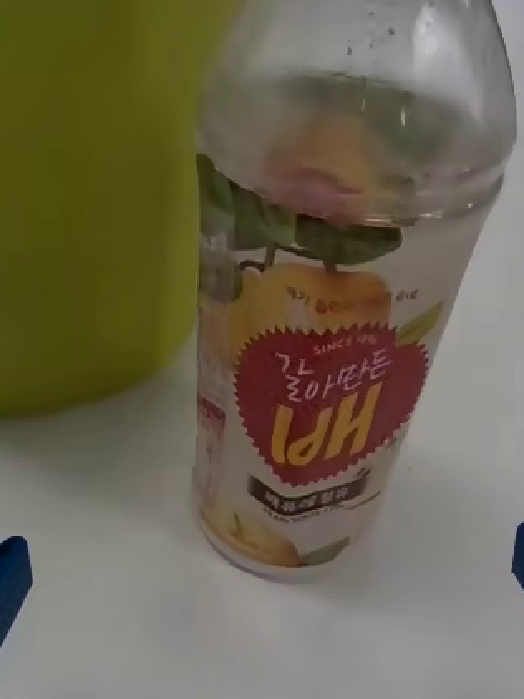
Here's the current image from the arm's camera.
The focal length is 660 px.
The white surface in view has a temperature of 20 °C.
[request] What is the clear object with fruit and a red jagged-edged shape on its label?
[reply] A drink bottle
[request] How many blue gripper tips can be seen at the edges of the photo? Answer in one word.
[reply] Two
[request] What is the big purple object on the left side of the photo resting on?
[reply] The big object on the left is yellow-green, not purple, and it rests on a white surface.
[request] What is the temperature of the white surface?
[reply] 20 °C
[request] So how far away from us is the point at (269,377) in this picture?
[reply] Approximately 154 millimeters
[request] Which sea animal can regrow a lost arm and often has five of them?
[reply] A starfish
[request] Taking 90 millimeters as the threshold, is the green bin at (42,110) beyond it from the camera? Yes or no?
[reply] Yes
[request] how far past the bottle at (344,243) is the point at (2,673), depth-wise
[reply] Approximately 64 millimeters
